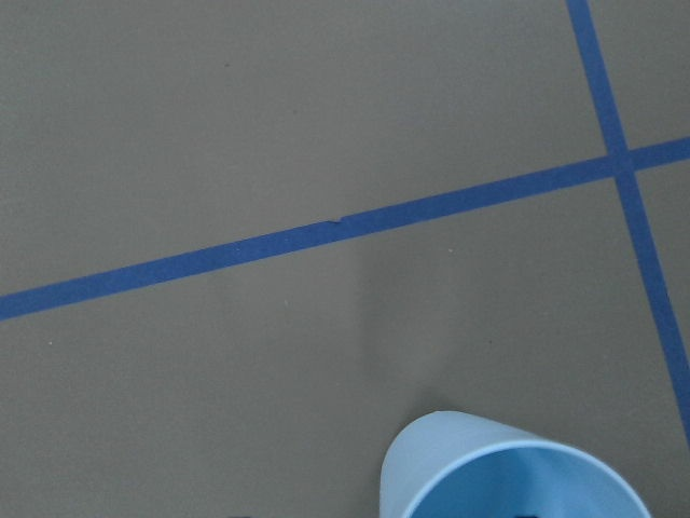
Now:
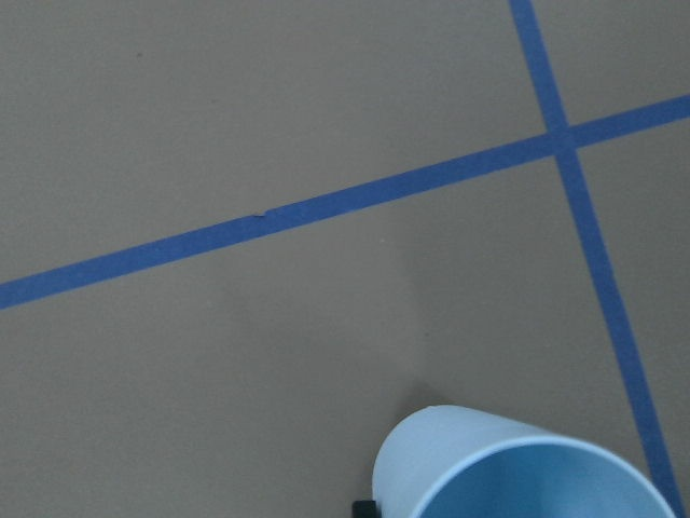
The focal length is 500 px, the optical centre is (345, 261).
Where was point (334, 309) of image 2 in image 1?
[500, 298]
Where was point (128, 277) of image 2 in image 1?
[294, 256]
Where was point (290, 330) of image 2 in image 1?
[454, 318]
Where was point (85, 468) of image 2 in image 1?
[242, 450]
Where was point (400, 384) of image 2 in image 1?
[566, 380]
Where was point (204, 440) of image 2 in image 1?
[363, 427]
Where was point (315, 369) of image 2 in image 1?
[478, 360]
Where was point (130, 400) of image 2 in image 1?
[291, 382]
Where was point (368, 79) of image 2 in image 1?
[539, 65]
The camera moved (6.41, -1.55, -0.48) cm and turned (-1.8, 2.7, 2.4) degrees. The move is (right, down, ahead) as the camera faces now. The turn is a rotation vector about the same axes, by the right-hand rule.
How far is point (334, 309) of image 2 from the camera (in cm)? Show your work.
Match in image 1: (500, 298)
Lens distortion: small
Corrected for the turn = (500, 298) rotated by (1.8, -2.7, -2.4) degrees = (475, 276)
Disparity in x = 475 − 334 = 141 px
Pixels from centre = 475 − 345 = 130 px
Depth = (focal length × move right − pixels from centre × move ahead) / disparity = (500 × 6.41 − 130 × (-0.48)) / 141 = (3205 − (-62.4)) / 141 = 3267.4 / 141 = 23.2 cm
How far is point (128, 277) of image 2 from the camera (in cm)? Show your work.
Match in image 1: (294, 256)
Lens distortion: small
Corrected for the turn = (294, 256) rotated by (1.8, -2.7, -2.4) degrees = (270, 243)
Disparity in x = 270 − 128 = 142 px
Pixels from centre = 270 − 345 = -75 px
Depth = (focal length × move right − pixels from centre × move ahead) / disparity = (500 × 6.41 − (-75) × (-0.48)) / 142 = (3205 − 36) / 142 = 3169 / 142 = 22.3 cm
